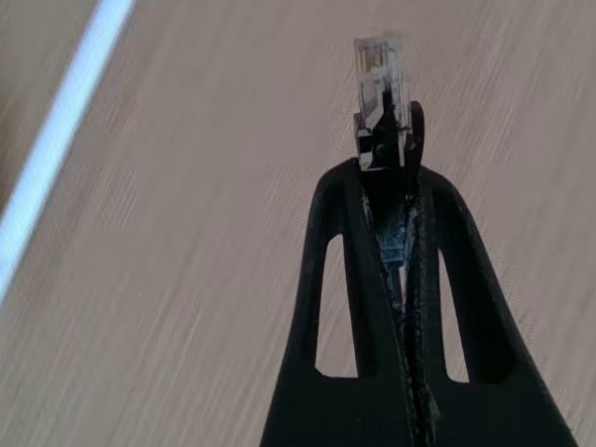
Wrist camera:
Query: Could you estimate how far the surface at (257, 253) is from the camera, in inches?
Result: 11.5 inches
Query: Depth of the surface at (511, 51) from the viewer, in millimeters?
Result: 288 millimeters
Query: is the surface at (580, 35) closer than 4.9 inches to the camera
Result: nope
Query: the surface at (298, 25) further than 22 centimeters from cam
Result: yep
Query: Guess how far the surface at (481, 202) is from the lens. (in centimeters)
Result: 28.0 centimeters
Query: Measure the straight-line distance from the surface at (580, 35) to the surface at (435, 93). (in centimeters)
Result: 7.0 centimeters
